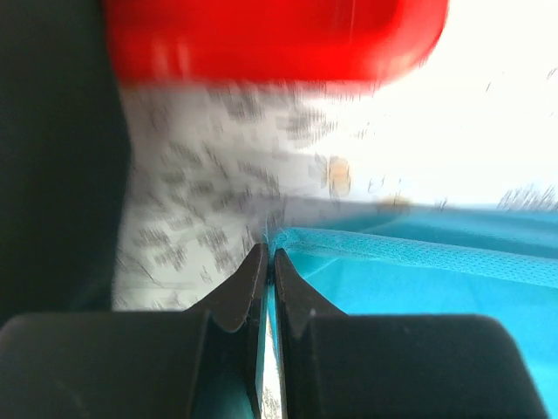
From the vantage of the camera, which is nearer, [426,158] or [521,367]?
[521,367]

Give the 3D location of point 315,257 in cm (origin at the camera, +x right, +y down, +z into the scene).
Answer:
(2.2, 2.3, 17.6)

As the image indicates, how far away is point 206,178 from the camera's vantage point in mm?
197

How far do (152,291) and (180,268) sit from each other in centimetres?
2.9

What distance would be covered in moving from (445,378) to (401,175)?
16.6 cm

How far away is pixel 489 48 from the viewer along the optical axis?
158 millimetres

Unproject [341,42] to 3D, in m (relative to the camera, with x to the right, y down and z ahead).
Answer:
(0.019, -0.048, 0.096)

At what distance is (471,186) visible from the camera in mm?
179

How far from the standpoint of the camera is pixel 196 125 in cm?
18.8

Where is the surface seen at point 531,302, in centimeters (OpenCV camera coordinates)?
(12.6, 4.4, 16.4)

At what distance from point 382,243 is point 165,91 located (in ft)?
0.46

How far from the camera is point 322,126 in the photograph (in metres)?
0.18

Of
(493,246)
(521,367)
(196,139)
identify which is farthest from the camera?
(196,139)

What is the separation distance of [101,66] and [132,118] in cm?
10.4

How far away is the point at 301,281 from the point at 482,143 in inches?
5.24

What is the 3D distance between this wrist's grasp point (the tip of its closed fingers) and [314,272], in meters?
0.04

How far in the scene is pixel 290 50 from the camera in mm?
98

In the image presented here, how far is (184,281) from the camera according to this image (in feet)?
0.73

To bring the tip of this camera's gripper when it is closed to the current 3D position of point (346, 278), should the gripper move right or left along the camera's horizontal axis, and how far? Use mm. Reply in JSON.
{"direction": "right", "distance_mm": 40}

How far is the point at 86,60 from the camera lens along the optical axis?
9.0 cm

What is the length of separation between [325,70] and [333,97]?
0.259 feet

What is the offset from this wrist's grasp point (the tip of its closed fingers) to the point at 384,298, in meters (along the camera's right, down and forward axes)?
(0.060, 0.026, 0.028)

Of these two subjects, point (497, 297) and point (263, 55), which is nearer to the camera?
point (263, 55)

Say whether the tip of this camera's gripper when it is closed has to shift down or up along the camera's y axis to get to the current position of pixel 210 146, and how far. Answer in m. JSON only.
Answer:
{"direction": "up", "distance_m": 0.055}

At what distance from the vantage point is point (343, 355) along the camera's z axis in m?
0.03

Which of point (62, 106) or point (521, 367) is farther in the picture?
point (62, 106)

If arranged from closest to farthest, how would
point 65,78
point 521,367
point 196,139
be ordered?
1. point 521,367
2. point 65,78
3. point 196,139
